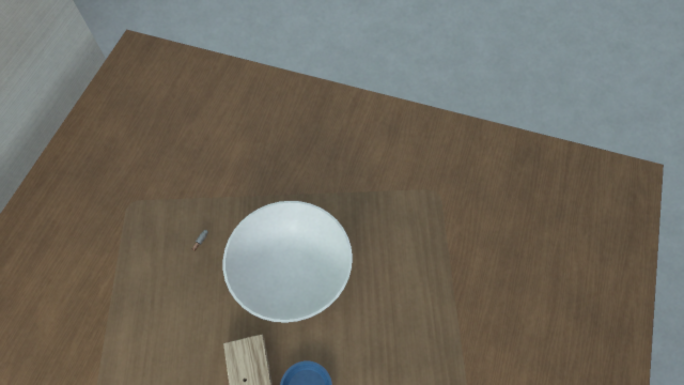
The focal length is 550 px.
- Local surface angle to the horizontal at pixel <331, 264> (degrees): 43°
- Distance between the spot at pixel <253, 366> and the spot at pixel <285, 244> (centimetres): 16.3 cm
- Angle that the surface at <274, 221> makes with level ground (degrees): 56°
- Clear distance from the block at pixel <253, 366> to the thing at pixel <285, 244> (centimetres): 2.2 cm
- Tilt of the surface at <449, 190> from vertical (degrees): 90°
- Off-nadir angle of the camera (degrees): 28°
